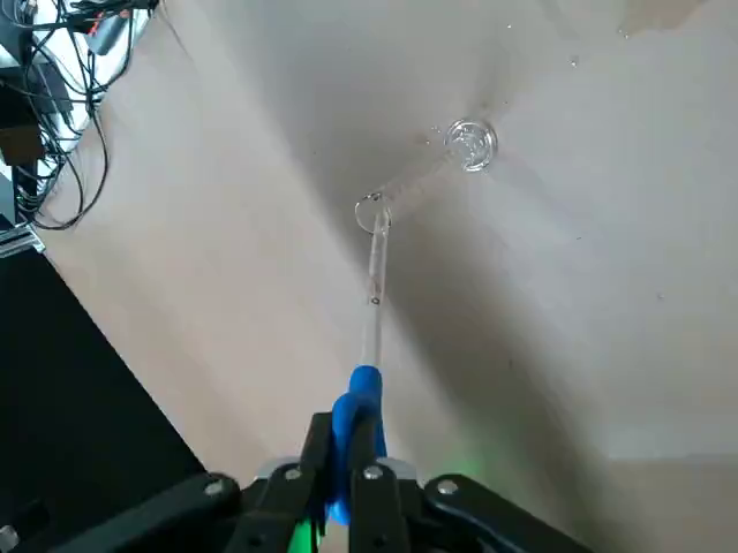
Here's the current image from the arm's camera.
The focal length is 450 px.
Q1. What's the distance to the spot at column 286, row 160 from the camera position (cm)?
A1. 64.1 centimetres

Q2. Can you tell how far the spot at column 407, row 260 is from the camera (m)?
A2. 0.617 metres

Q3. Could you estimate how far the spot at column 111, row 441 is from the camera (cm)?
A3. 115.8 centimetres

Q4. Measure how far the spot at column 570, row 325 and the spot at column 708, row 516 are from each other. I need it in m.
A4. 0.311 metres

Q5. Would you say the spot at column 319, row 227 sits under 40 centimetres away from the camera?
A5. no

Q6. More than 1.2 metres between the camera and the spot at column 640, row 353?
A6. no

